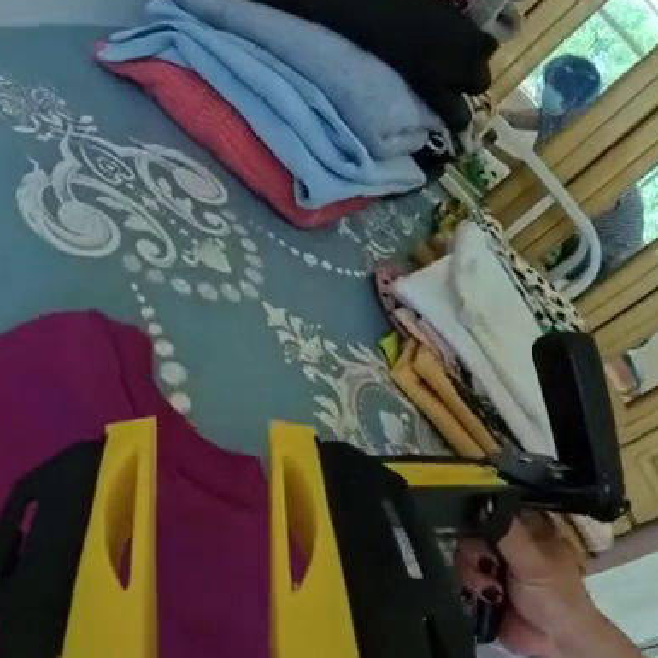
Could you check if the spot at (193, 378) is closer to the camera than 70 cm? yes
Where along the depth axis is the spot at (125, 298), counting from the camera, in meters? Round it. about 0.40 m
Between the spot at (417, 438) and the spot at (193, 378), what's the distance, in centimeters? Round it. about 31 cm
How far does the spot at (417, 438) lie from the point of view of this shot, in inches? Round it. about 23 in
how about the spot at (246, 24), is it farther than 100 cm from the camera no
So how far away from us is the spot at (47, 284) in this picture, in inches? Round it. about 14 in
